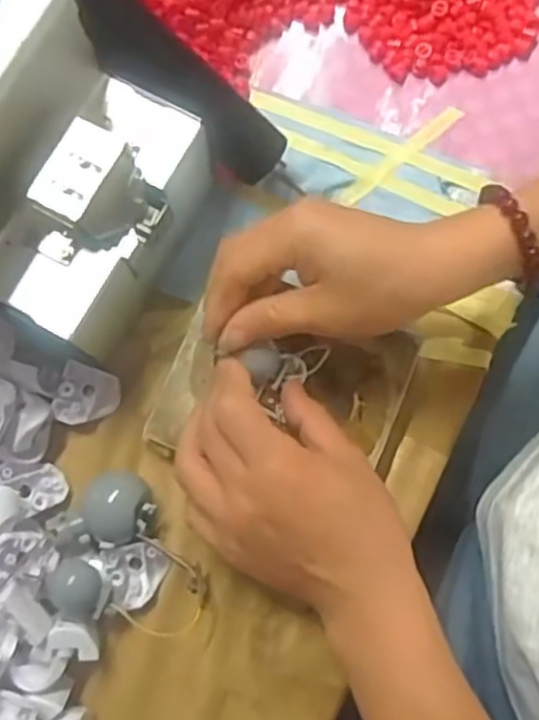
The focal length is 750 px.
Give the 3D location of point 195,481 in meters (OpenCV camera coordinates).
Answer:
(-0.034, 0.054, 0.342)

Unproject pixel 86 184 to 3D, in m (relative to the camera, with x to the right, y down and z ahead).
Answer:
(-0.081, -0.078, 0.326)

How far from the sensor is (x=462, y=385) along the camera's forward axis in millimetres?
408

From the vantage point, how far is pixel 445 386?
407 mm

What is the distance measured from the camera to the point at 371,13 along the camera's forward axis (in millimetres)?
442

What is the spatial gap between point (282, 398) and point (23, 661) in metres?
0.18

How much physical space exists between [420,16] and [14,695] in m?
0.42

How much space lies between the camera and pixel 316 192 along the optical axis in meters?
0.43

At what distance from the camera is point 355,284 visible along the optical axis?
12.34 inches

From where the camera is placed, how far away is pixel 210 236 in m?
0.44

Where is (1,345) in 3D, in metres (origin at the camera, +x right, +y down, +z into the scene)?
(-0.135, -0.008, 0.375)

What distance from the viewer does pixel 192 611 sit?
368mm

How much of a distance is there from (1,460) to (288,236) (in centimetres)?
19.5

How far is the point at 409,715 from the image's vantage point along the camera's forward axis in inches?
11.82

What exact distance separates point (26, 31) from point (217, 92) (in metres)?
0.11

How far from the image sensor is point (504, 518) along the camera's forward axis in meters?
0.39
